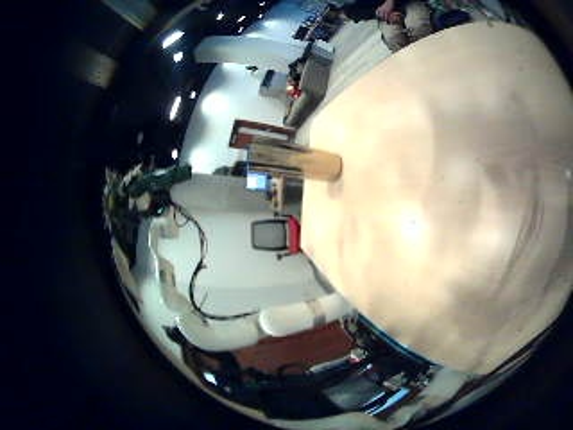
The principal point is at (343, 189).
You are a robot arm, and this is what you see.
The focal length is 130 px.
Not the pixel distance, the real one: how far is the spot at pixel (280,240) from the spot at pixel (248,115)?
My estimate is 3.72 m.
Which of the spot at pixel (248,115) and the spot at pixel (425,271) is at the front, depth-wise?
The spot at pixel (425,271) sits closer.
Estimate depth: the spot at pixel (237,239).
Maybe 1.80 m.
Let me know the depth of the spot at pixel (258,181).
Depth: 1.98 m.
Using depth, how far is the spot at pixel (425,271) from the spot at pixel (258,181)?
Looks like 2.39 m.
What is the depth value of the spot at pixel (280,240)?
1.84 m.
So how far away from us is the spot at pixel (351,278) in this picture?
0.35 m.
